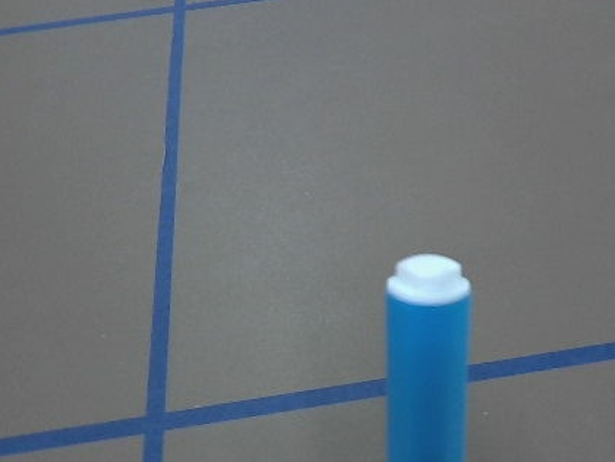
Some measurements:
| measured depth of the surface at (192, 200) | 457 mm |
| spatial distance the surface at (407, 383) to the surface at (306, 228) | 299 mm |
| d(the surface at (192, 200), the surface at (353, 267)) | 124 mm |
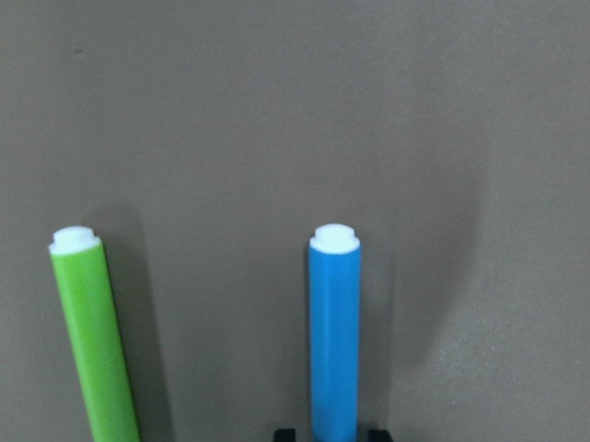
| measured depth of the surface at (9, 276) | 154 mm |
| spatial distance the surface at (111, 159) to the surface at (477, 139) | 115 mm |
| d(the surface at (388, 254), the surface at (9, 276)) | 133 mm |
